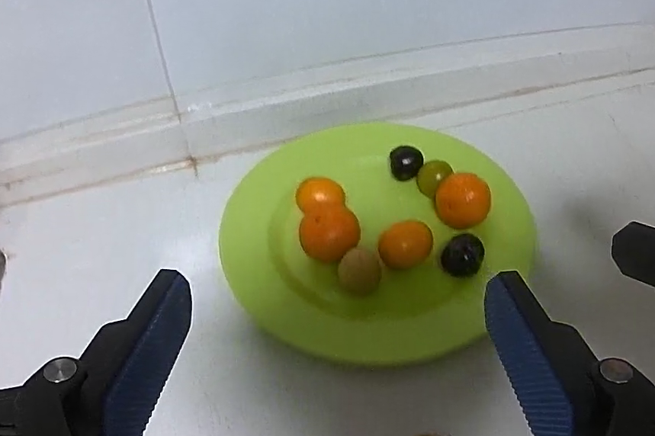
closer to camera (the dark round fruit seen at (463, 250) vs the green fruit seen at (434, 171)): the dark round fruit
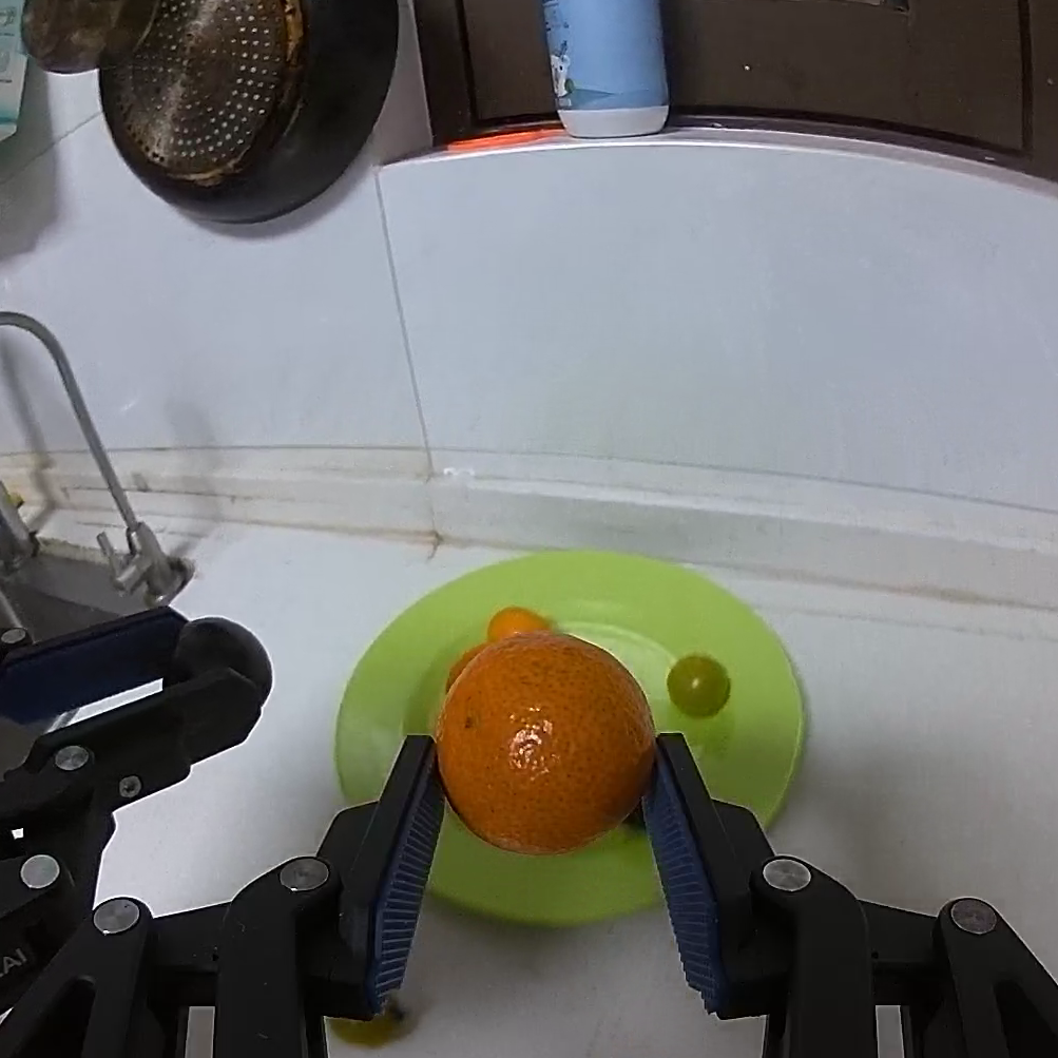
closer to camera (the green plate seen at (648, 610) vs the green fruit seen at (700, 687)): the green fruit
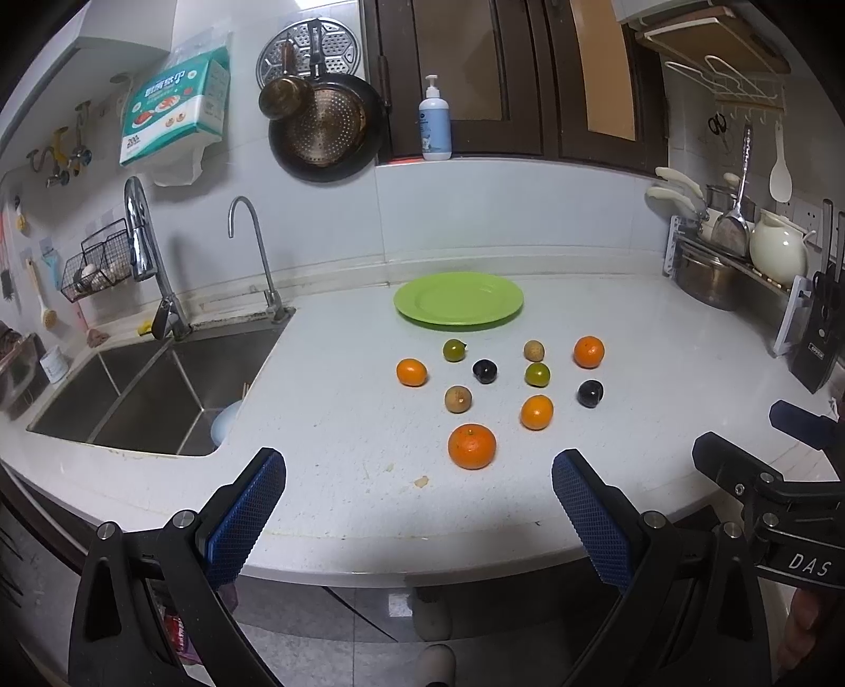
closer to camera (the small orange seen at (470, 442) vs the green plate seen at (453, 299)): the small orange
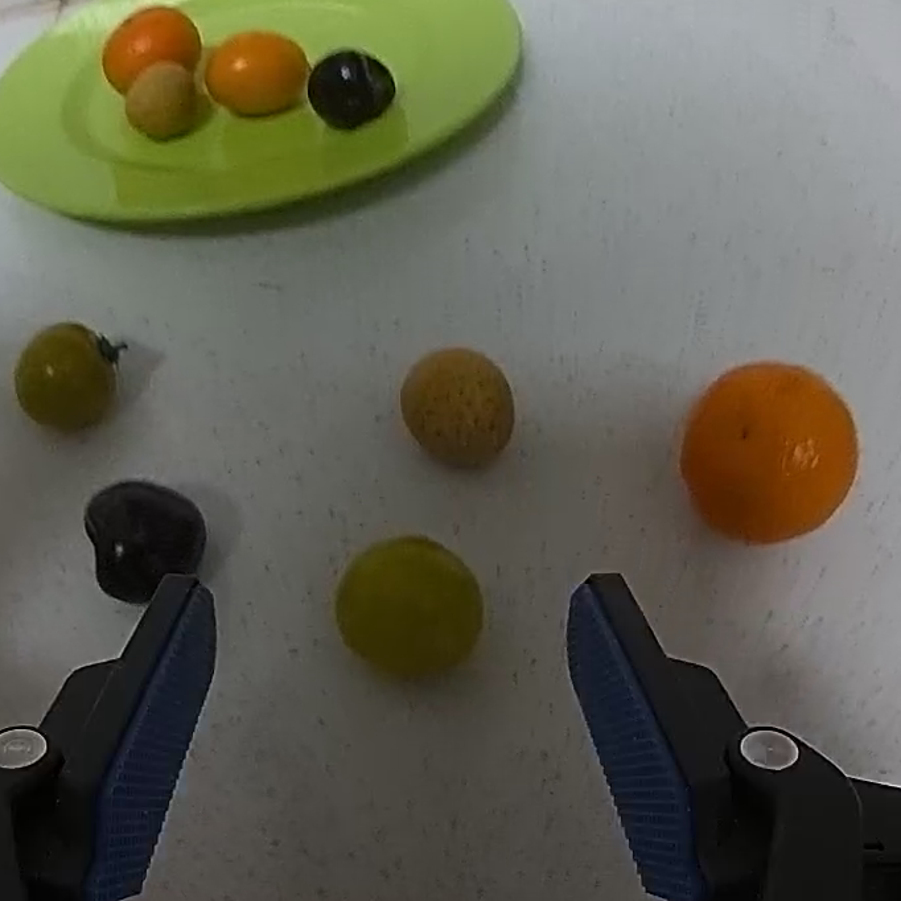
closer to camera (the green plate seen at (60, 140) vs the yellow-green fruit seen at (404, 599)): the yellow-green fruit
